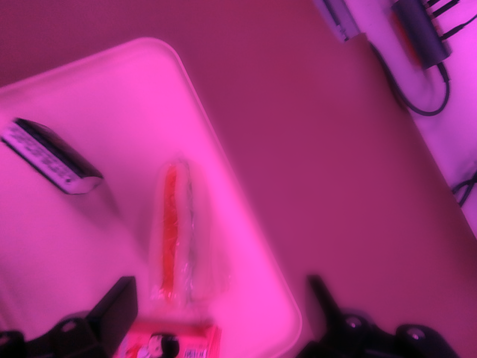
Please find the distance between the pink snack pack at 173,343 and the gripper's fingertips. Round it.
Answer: about 17 cm
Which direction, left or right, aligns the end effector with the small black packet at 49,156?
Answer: left
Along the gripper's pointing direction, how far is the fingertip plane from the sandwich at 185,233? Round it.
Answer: about 9 cm
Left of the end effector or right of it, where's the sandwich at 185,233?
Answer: left
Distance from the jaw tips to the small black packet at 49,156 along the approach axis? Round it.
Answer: about 10 cm
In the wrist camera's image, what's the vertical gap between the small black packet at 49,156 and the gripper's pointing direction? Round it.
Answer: 6 cm up
